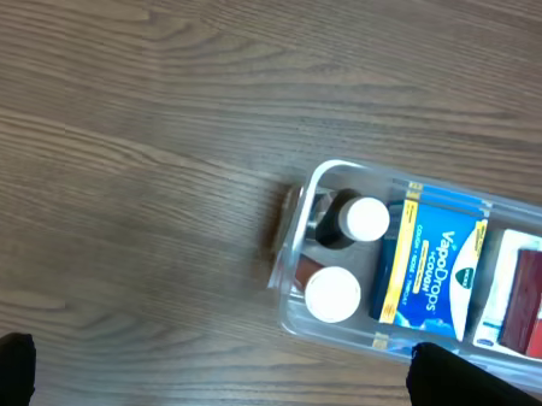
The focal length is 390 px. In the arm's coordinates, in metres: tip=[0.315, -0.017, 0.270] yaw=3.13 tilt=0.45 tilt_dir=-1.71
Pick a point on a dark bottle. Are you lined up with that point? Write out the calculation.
Dark bottle: at (357, 217)
Where the gripper would land: (201, 250)
Offset right in the image ≈ 0.102 m
Offset up in the image ≈ 0.033 m
Image right, in the arm's axes = (cos(yaw), sin(yaw)) = (cos(3.13), sin(3.13)) = (-1.000, 0.012)
Image up, in the arm's axes = (-sin(yaw), cos(yaw)) = (-0.012, -1.000)
Move = offset right × image right + offset up × image up = 0.102 × (-1.000, 0.012) + 0.033 × (-0.012, -1.000) = (-0.102, -0.032) m
Target = tip + move = (0.315, -0.017) + (-0.102, -0.032) = (0.213, -0.049) m
Distance to move = √((-0.102)² + (-0.032)²) = 0.107 m
Lined up (within 0.02 m)? 0.107 ≥ 0.02, so no
